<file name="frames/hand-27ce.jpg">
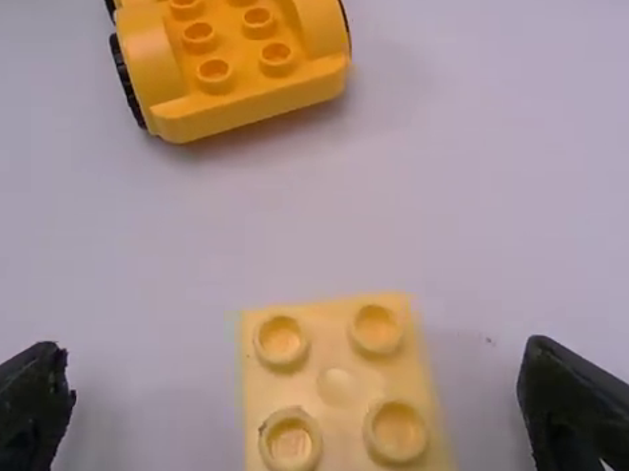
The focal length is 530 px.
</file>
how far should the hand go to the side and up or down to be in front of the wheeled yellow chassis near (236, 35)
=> Left: 1.6 centimetres / up: 4.5 centimetres
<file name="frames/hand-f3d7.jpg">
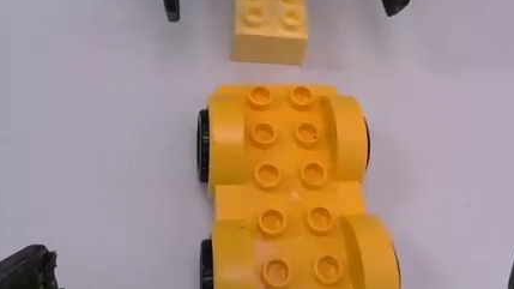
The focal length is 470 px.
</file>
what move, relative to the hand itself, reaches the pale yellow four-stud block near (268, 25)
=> Left: 0.6 centimetres / up: 1.2 centimetres / forward: 12.7 centimetres
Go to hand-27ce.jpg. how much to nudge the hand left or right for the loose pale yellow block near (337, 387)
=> Right: 0.8 centimetres
